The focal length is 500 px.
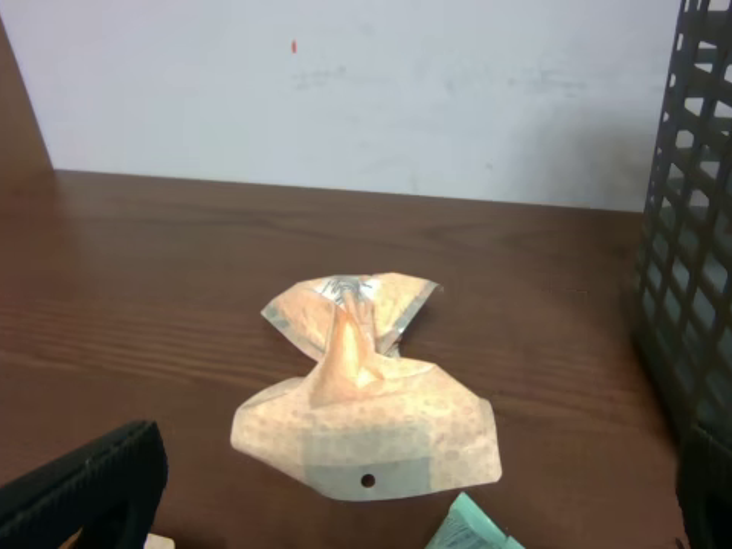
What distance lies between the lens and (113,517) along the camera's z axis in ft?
0.237

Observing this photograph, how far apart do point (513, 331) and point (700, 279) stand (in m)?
0.154

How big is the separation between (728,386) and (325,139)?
487 millimetres

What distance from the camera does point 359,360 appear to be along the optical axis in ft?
0.968

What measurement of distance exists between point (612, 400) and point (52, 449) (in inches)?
13.83

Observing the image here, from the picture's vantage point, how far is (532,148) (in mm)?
558

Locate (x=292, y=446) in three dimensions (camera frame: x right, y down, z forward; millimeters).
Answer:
(-39, 91, 265)

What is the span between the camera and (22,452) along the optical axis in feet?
0.980

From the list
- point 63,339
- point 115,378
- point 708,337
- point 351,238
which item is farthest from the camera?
point 351,238

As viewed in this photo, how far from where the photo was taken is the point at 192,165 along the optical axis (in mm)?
652

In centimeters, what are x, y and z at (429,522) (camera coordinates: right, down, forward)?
(3.3, 12.9, 25.5)

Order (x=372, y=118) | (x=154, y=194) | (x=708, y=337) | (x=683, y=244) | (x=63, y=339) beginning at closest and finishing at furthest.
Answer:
(x=708, y=337)
(x=683, y=244)
(x=63, y=339)
(x=372, y=118)
(x=154, y=194)

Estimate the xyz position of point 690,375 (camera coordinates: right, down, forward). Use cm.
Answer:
(18.2, 5.7, 26.4)

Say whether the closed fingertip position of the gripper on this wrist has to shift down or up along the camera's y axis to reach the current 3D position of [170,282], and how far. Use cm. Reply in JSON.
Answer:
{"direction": "up", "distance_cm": 2.7}

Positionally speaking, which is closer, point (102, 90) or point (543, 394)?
point (543, 394)

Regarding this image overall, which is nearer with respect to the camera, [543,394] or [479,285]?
[543,394]

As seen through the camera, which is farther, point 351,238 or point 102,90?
point 102,90

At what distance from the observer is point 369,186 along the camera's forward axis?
2.033 ft

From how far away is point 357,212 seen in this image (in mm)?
573

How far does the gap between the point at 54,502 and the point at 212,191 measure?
594 millimetres

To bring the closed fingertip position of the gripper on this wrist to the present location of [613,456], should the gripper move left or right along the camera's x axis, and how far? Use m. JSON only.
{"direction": "right", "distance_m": 0.143}

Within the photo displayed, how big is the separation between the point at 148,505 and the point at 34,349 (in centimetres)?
35.8

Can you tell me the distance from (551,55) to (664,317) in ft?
1.066

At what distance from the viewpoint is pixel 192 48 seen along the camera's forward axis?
0.575 meters

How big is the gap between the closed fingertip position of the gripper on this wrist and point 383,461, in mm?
179

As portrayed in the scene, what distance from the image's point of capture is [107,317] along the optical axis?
408 mm

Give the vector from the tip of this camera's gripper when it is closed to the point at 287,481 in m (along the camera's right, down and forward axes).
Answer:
(-0.049, 0.081, 0.183)
